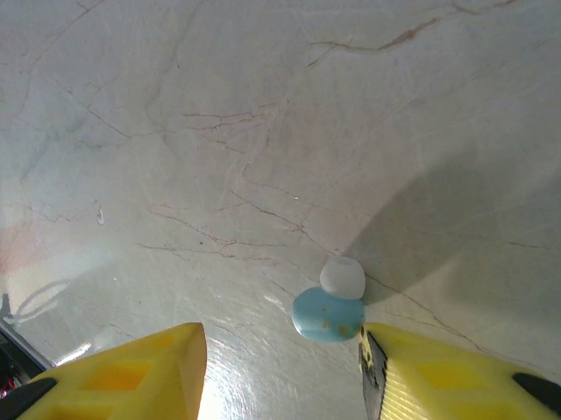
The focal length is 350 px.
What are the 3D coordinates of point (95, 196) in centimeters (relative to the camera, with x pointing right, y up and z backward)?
(-9.1, 0.7, -17.2)

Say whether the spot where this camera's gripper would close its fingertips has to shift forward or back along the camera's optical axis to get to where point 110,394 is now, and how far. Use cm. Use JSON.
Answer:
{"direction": "back", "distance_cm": 3.4}

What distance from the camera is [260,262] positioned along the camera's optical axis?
0.118m

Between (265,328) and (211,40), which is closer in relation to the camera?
(211,40)

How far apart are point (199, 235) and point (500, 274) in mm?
98

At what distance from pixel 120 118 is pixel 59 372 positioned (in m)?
0.105

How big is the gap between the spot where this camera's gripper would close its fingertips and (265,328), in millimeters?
34

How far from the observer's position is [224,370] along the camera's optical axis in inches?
5.85

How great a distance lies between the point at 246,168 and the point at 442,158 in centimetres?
5.7

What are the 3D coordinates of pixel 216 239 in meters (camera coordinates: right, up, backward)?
(-0.022, -0.010, -0.128)

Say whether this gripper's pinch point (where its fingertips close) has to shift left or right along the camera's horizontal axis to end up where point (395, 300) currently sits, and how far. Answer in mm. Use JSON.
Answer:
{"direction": "right", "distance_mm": 31}

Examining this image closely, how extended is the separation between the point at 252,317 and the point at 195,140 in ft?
0.221

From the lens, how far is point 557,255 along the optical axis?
0.069 m

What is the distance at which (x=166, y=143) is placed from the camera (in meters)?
0.129

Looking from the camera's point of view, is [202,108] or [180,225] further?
[180,225]

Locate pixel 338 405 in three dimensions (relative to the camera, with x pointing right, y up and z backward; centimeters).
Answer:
(2.1, -6.6, -11.5)

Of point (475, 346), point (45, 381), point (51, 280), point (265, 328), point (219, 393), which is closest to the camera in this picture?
point (45, 381)

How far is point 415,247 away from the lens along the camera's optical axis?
86 mm

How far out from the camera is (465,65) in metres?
0.069

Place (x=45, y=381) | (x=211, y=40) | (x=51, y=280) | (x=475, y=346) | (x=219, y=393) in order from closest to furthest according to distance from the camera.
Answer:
(x=45, y=381) → (x=475, y=346) → (x=211, y=40) → (x=219, y=393) → (x=51, y=280)

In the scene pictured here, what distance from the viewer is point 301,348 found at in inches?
4.64

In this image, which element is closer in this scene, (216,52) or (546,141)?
(546,141)

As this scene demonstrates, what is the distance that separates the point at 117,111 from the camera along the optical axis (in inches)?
5.58

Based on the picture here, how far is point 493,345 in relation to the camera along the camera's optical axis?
0.081m

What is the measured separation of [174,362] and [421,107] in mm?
76

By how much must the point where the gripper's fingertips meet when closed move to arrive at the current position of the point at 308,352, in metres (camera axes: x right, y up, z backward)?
(0.009, -0.013, -0.024)
